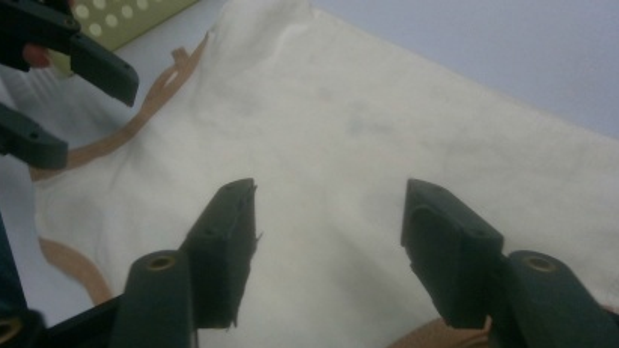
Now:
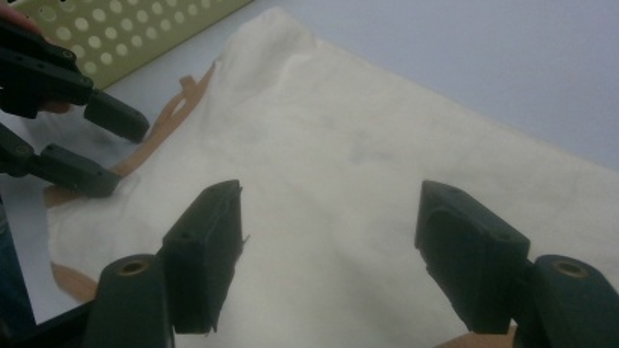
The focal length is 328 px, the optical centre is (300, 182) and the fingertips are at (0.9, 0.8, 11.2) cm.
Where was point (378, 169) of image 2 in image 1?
[376, 142]
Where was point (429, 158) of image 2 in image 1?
[429, 131]
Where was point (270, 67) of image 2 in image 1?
[265, 37]
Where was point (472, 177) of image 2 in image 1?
[472, 149]
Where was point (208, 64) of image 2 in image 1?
[201, 35]
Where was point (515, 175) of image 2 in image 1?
[519, 147]
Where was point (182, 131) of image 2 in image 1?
[174, 104]
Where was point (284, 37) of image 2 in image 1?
[280, 7]
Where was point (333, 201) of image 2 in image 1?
[329, 174]
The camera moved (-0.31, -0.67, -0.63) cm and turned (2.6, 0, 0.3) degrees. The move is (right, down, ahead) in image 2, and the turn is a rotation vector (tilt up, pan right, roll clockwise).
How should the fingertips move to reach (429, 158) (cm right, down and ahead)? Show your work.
Same point in image 1: (429, 131)
Lens distortion: small
Without the rotation = (429, 131) rotated by (-2.6, 0, -0.3) degrees = (428, 145)
Shift in y = 145 - 158 = -13 px
Pixels from centre = 145 - 182 = -37 px
Depth = (focal length · move down - pixels from centre · move ahead) / shift = (328 · (-0.67) - (-37) · (-0.63)) / (-13) = (-219.76 - 23.31) / (-13) = -243.07 / (-13) = 18.7 cm
Right of the camera = (x - centre x) · depth / focal length = (429 - 300) · 18.7 / 328 = 7.4 cm
Down from the camera = (y - centre y) · depth / focal length = (158 - 182) · 18.7 / 328 = -1.4 cm
From the fingertips = (right, down, depth) - fingertips = (7.4, -1.4, 18.7) - (0.9, 0.8, 11.2) = (6.5, -2.2, 7.5) cm
Between the fingers? no
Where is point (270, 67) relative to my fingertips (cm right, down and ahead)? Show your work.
Same point in image 1: (265, 37)
Lens distortion: small
Without the rotation = (265, 37) rotated by (-2.6, 0, -0.3) degrees = (265, 55)
Shift in y = 55 - 67 = -12 px
Pixels from centre = 55 - 182 = -127 px
Depth = (focal length · move down - pixels from centre · move ahead) / shift = (328 · (-0.67) - (-127) · (-0.63)) / (-12) = (-219.76 - 80.01) / (-12) = -299.77 / (-12) = 25.0 cm
Right of the camera = (x - centre x) · depth / focal length = (270 - 300) · 25.0 / 328 = -2.3 cm
Down from the camera = (y - centre y) · depth / focal length = (67 - 182) · 25.0 / 328 = -8.8 cm
From the fingertips = (right, down, depth) - fingertips = (-2.3, -8.8, 25.0) - (0.9, 0.8, 11.2) = (-3.2, -9.6, 13.8) cm
Between the fingers? no
